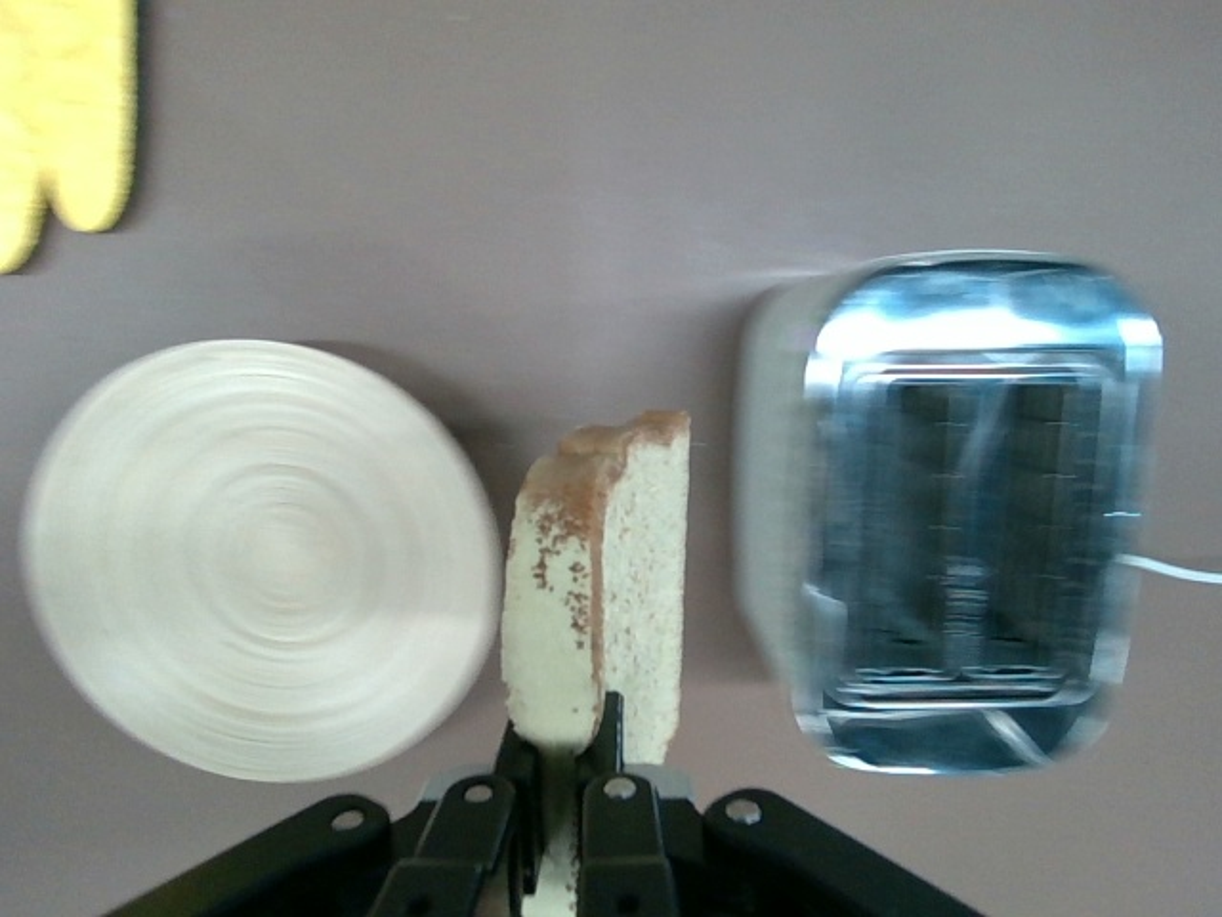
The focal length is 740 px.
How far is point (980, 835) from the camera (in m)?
0.556
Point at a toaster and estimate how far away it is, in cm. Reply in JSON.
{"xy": [974, 518], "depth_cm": 33.5}
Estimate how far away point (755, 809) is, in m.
0.108
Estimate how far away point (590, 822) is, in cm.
10.8
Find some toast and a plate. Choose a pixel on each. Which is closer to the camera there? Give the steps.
Toast: pixel (606, 574), depth: about 13.6 cm
Plate: pixel (251, 554), depth: about 50.2 cm
Depths: 13.6 < 50.2
Answer: toast
